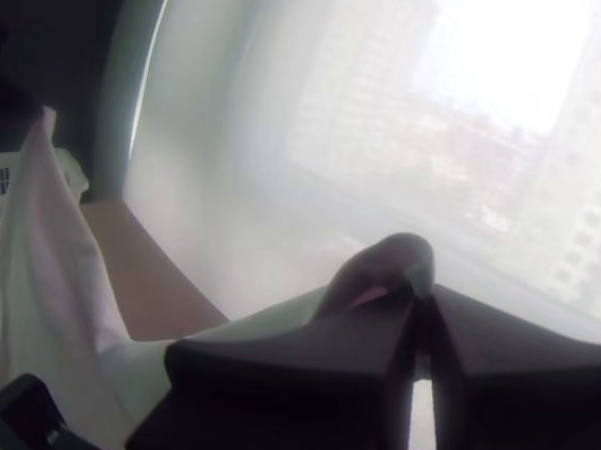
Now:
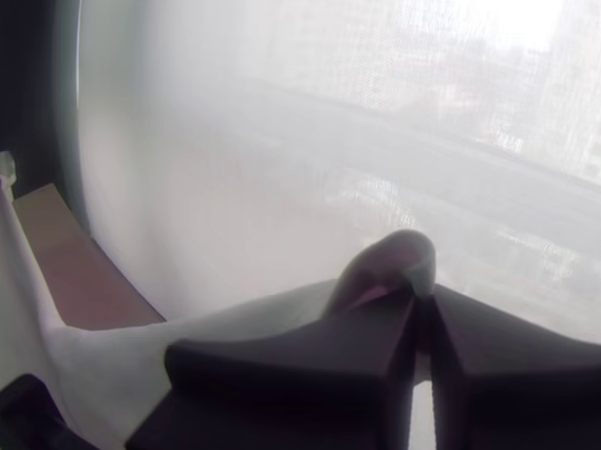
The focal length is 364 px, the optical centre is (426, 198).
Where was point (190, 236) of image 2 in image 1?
[237, 270]
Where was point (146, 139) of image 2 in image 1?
[212, 190]
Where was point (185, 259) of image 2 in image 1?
[226, 286]
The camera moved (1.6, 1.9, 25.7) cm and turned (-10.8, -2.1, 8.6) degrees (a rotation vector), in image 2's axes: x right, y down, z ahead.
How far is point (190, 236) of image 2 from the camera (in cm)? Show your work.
Same point in image 1: (237, 270)
Lens distortion: too large to triangulate
Estimated depth ~ 52.6 cm
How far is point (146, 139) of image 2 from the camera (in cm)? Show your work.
Same point in image 1: (212, 190)
Lens distortion: too large to triangulate
Estimated depth ~ 50.1 cm
